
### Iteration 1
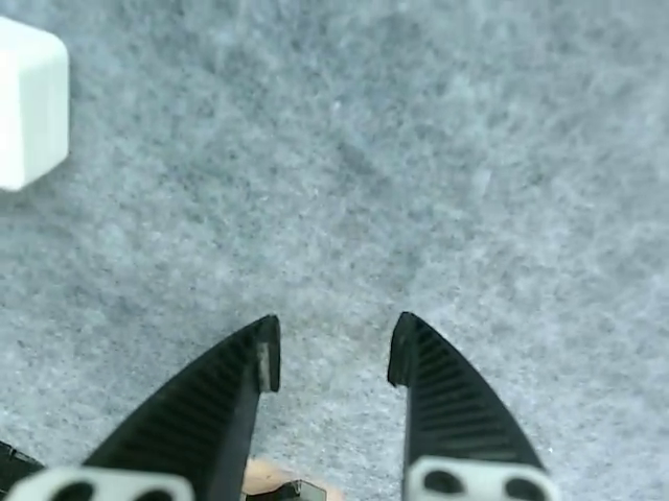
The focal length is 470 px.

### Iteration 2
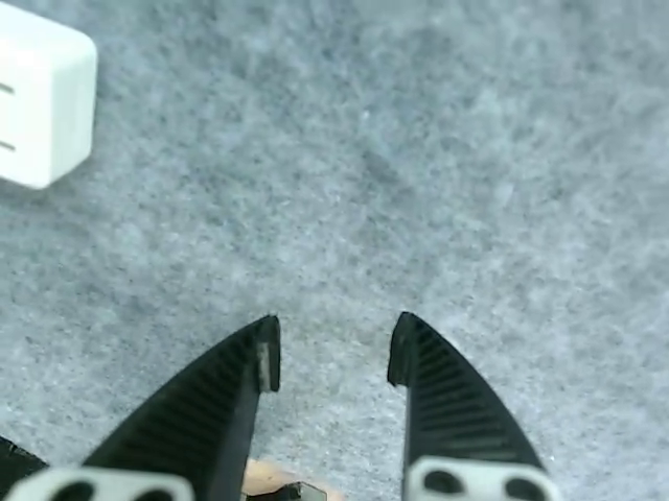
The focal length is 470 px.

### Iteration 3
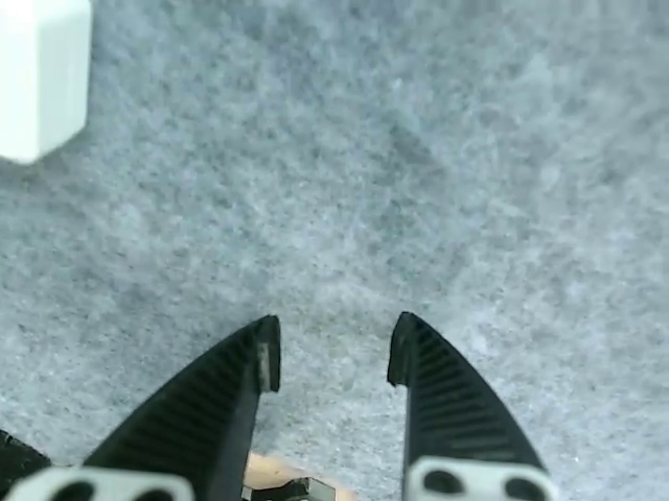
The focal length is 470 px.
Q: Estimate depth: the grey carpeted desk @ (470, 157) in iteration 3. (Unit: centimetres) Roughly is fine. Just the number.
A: 10
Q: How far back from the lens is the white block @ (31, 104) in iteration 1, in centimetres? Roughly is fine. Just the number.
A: 10
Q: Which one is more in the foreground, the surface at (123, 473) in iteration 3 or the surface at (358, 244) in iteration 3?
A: surface at (123, 473) in iteration 3
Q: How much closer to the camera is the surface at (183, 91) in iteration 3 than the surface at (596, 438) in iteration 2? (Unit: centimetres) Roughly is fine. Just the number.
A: 6
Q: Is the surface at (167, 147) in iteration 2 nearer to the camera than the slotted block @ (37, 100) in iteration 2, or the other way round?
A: slotted block @ (37, 100) in iteration 2
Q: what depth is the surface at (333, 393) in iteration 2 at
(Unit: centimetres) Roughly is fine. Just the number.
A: 16
